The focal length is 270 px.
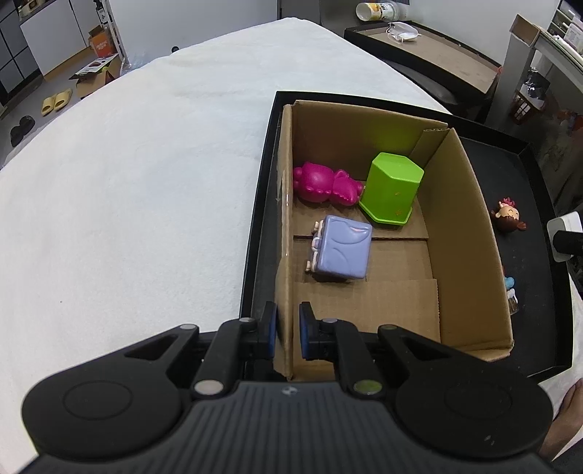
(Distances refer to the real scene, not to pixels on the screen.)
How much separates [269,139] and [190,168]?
0.100 meters

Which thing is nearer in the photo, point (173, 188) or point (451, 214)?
point (451, 214)

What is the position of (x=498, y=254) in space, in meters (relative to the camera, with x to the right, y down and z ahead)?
(0.147, 0.007, 0.148)

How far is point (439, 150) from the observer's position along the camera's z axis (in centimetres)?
21.3

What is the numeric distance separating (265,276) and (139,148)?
25.7 cm

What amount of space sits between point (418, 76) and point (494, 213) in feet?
1.158

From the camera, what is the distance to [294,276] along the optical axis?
235 mm

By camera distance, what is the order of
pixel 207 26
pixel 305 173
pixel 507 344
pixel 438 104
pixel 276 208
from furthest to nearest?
pixel 207 26 > pixel 438 104 > pixel 276 208 > pixel 305 173 > pixel 507 344

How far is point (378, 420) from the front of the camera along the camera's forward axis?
0.154ft

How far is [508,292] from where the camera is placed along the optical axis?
8.71 inches

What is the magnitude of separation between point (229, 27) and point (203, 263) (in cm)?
157.7

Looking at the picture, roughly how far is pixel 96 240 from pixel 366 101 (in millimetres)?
375

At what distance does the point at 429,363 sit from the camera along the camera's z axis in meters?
0.064

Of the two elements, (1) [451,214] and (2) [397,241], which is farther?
(2) [397,241]

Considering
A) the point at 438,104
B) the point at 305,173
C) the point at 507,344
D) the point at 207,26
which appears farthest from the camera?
the point at 207,26

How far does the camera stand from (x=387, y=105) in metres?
0.307

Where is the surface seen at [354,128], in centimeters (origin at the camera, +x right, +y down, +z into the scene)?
(5.6, -9.7, 21.0)

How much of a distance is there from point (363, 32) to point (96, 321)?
783 millimetres

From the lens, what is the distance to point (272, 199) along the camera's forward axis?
269 millimetres

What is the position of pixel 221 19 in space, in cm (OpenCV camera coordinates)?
(-37.3, -125.3, 109.2)

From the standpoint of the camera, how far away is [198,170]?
0.298 metres

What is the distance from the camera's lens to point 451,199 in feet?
0.668
